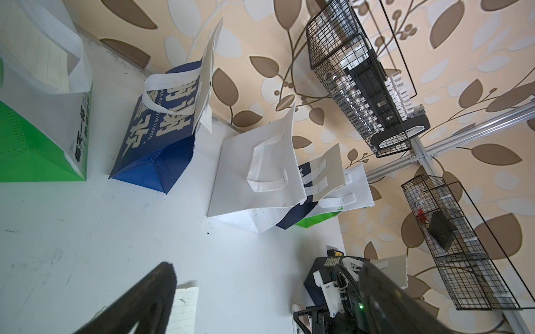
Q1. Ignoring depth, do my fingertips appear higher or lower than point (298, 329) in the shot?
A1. higher

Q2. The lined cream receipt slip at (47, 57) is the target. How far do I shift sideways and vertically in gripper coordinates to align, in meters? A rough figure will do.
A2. left: 0.25, up: 0.10

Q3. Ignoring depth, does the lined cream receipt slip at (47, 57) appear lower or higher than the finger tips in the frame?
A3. higher

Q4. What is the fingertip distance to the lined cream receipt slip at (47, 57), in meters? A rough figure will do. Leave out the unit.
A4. 0.32

